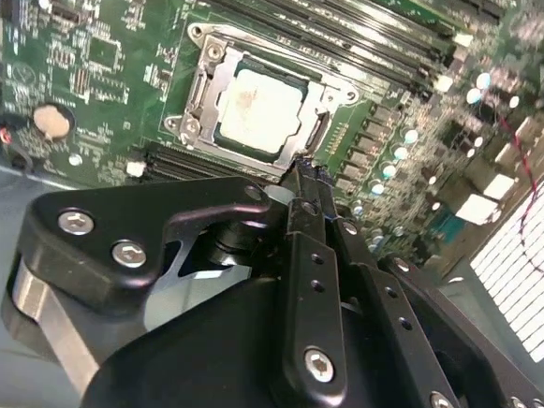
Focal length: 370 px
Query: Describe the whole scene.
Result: A black mechanical gripper with silver screws reaches over a green computer circuit board. Near its tip is a square processor held in a metal socket frame, with long dark slots on both sides of it. A red wire and a pale panel can be seen on the right.
Query: how far is the surface at (x=474, y=5) from the point at (x=203, y=83) in real life
Give it in cm.
Result: ~14.7cm
Query: Judging from the image, how far is the surface at (x=108, y=196) from the surface at (x=354, y=395)? Give it in cm.
Result: ~6.4cm
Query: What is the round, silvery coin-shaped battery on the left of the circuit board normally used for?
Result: Keeping the clock and settings powered
Query: What is the distance between the camera and the surface at (x=354, y=395)? Give it in cm.
Result: ~6.7cm
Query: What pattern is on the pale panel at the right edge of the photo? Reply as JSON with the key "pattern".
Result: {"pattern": "grid"}
Query: between the surface at (x=237, y=369) and the point at (x=203, y=83) which is further from camera
Result: the point at (x=203, y=83)
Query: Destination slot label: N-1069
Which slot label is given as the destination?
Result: N-1069
